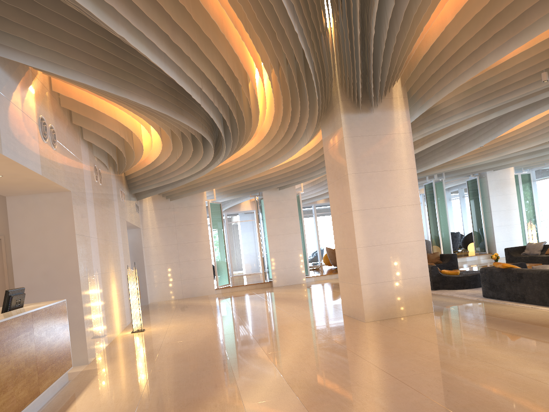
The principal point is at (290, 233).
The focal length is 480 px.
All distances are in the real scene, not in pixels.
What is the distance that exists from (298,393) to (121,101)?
5131mm

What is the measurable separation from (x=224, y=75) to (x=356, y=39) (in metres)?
1.82

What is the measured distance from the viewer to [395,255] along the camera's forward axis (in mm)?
8094

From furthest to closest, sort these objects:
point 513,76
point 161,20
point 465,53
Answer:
point 513,76
point 465,53
point 161,20

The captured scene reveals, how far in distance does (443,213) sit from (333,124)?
40.4ft

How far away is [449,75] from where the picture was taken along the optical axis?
23.5 ft

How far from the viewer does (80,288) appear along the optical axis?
711cm

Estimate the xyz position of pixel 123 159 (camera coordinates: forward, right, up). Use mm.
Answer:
(11593, -4082, 1800)

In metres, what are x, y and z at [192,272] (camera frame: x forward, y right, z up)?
(17.05, -3.52, -1.39)

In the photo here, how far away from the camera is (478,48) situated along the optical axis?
6342 millimetres

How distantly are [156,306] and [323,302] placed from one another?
6309 millimetres

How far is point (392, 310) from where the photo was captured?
8036 mm

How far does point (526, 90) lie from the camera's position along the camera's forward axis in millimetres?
7931

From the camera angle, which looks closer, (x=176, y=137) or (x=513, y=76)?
(x=513, y=76)

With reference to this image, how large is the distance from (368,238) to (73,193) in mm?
4744

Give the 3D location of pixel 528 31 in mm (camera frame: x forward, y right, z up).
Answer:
(5640, 2816, 2390)

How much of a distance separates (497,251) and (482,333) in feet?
46.8

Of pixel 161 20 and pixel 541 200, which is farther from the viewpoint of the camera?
pixel 541 200

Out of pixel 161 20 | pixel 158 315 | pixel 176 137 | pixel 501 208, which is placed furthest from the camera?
pixel 501 208

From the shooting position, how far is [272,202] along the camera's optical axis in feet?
57.3

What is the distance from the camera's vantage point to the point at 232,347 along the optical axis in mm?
7118

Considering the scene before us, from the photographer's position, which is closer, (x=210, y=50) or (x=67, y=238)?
(x=210, y=50)

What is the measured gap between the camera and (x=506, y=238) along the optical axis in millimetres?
19284
